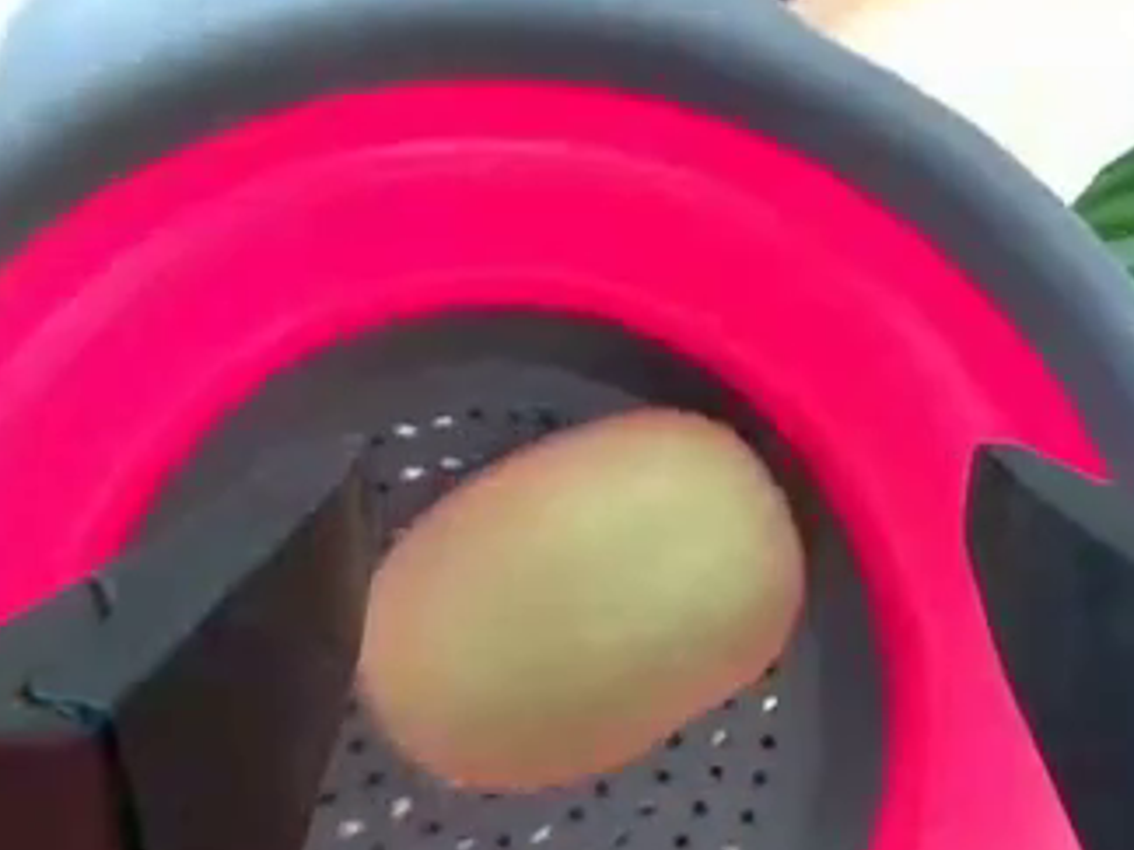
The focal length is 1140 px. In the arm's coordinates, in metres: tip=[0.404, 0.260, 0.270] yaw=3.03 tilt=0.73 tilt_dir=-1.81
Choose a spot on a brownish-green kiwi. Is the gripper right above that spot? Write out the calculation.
Brownish-green kiwi: at (575, 596)
Going straight down, the gripper lands at: (600, 591)
Offset right in the picture ≈ -0.004 m
Offset up in the picture ≈ 0.000 m
Picture right, in the arm's axes = (cos(yaw), sin(yaw)) = (cos(3.03), sin(3.03)) = (-0.994, 0.111)
Picture up, in the arm's axes = (-sin(yaw), cos(yaw)) = (-0.111, -0.994)
Move = offset right · picture right + offset up · picture up = -0.004 · (-0.994, 0.111) + 0.000 · (-0.111, -0.994) = (0.004, 0.000) m
Target = tip + move = (0.404, 0.260) + (0.004, 0.000) = (0.408, 0.260) m
Length of the move = √(0.004² + 0.000²) = 0.004 m
Lined up (within 0.02 m)? 0.004 < 0.02, so yes
